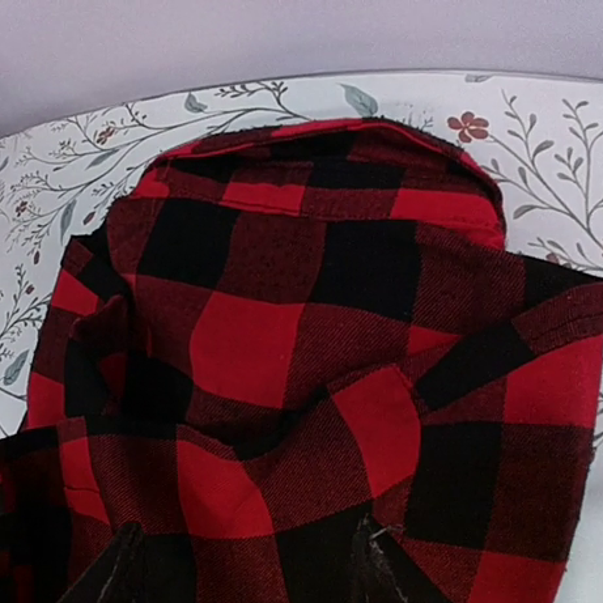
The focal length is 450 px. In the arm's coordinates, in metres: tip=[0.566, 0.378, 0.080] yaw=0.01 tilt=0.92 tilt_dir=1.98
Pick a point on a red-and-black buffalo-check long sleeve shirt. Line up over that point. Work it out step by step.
Red-and-black buffalo-check long sleeve shirt: pixel (300, 349)
Going straight down, the gripper lands at: (325, 516)
Error right in the image ~ -0.001 m
Error up in the image ~ 0.058 m
Image right, in the arm's axes = (cos(yaw), sin(yaw)) = (cos(0.01), sin(0.01)) = (1.000, 0.010)
Image up, in the arm's axes = (-sin(yaw), cos(yaw)) = (-0.010, 1.000)
Move = error right * image right + error up * image up = -0.001 * (1.000, 0.010) + 0.058 * (-0.010, 1.000) = (-0.002, 0.058) m
Goal = tip + move = (0.566, 0.378) + (-0.002, 0.058) = (0.564, 0.436) m
Length of the move = sqrt((-0.002)**2 + 0.058**2) = 0.058 m
Lined up already (within 0.02 m)? 0.058 >= 0.02, so no
